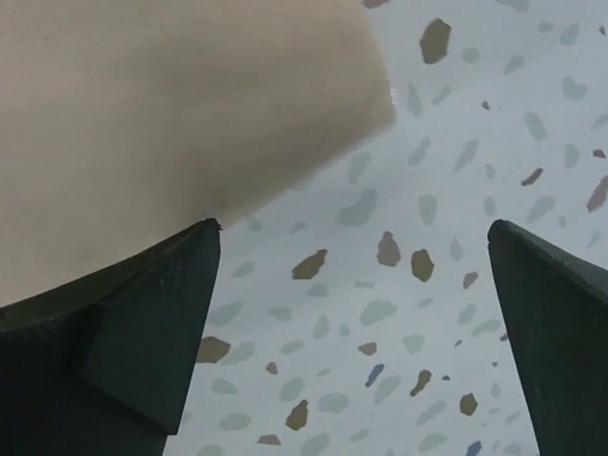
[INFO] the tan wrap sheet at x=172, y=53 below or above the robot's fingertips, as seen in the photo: above
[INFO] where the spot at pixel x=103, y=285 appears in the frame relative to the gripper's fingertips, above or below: below
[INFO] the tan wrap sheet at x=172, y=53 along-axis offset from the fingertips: 0.06 metres
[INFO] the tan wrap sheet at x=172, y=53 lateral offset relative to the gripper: left 0.06 metres
